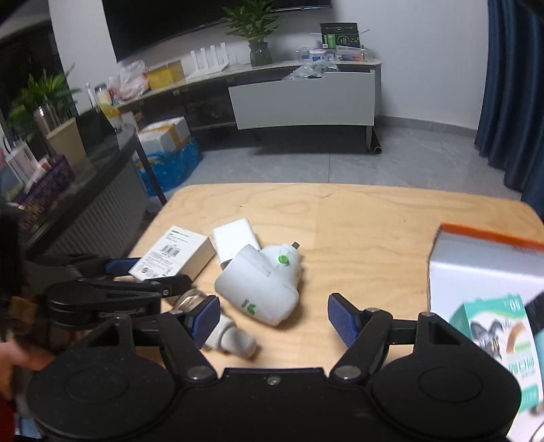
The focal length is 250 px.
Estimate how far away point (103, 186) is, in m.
0.378
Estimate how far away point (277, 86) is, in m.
0.868
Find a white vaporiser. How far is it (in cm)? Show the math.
Position in the image: (259, 281)
Opposite edges: (238, 253), (298, 300)
Size in the image = √((298 − 238)² + (300 − 253)²) = 76 px
Real size ≈ 5.4 cm
Distance = focal length × real size / size in the image = 250 × 5.4 / 76 = 17.8 cm
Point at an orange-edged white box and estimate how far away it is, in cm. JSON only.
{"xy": [473, 264], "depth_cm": 18.8}
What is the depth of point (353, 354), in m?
0.065
